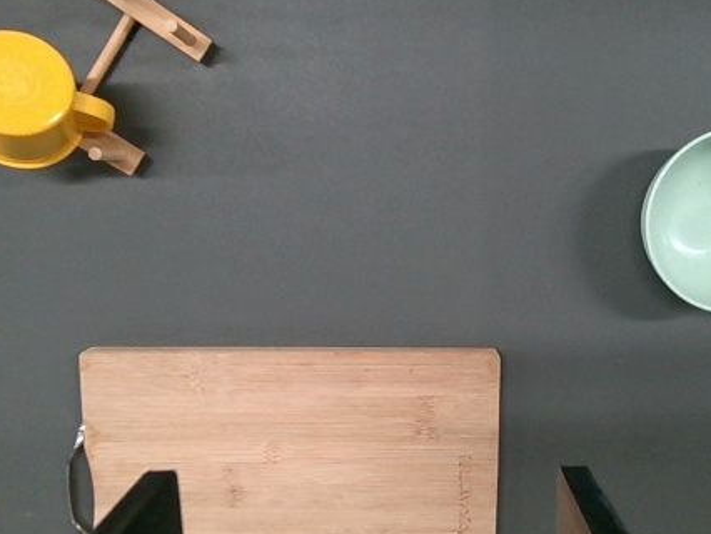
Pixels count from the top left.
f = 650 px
the surface at (90,59) camera depth (mm): 506
distance camera to the surface at (378,120) (mm): 498
the surface at (454,349) observed depth (mm): 508
real distance the surface at (219,30) to the surface at (411,227) (mm): 208
the surface at (90,59) distance from the surface at (454,349) (mm): 357
Euclidean the surface at (378,120)–the surface at (194,169) (mm): 147
the surface at (538,242) camera distance (mm): 501
depth reading for the surface at (411,227) (mm): 506
